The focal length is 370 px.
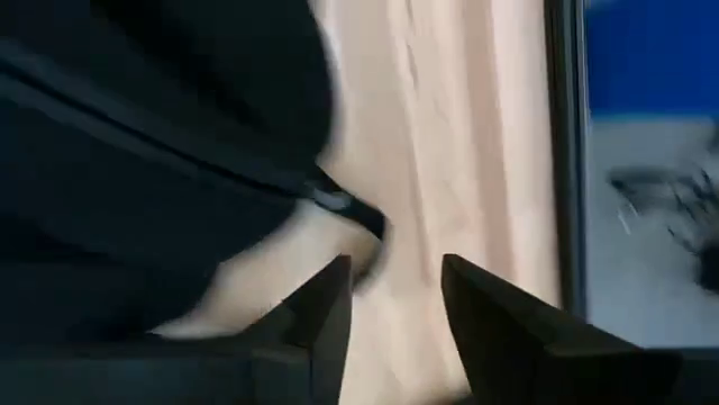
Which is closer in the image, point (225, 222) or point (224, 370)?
point (224, 370)

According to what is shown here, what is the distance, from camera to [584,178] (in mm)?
330

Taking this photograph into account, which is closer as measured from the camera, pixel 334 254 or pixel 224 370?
pixel 224 370

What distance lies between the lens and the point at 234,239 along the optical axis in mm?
248

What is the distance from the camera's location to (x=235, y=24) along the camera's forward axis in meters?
0.225

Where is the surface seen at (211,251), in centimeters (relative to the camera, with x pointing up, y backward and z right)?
(-3.1, -24.5, -10.1)

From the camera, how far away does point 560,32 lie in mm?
301

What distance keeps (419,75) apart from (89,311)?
0.905 ft

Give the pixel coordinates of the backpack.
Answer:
(147, 169)

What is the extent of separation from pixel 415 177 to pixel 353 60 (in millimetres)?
102

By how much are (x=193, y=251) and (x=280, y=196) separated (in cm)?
6.7

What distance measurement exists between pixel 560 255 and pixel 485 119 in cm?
16.3

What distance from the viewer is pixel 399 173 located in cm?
29.3

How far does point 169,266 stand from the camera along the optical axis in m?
0.237

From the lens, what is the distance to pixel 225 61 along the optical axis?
0.733 feet

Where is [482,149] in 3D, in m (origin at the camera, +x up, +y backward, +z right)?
(0.049, -0.312, 0.104)

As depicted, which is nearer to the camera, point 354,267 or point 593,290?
point 354,267

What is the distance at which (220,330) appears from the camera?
0.273m
